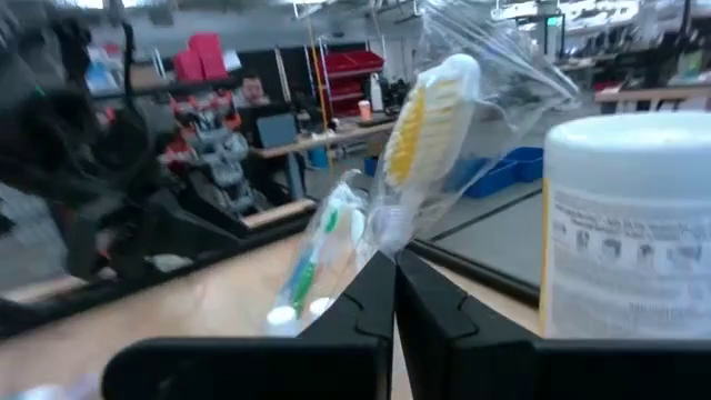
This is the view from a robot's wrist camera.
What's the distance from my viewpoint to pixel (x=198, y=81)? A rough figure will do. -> About 200 centimeters
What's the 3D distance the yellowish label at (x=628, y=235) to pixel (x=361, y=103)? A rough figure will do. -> About 282 centimeters
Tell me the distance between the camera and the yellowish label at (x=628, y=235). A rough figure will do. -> About 19 centimeters
